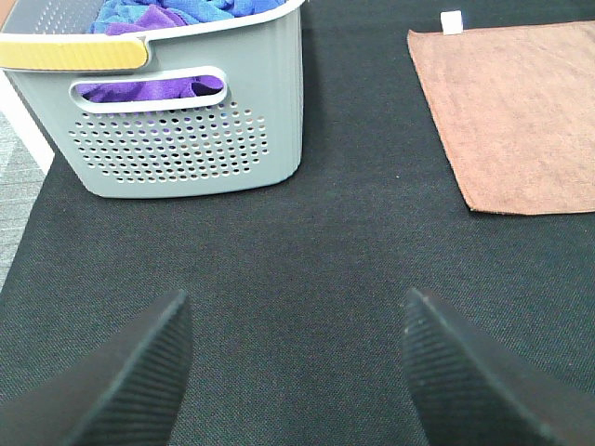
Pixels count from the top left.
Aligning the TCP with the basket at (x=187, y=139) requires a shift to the left.
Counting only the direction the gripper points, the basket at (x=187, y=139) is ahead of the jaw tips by 29.1 centimeters.
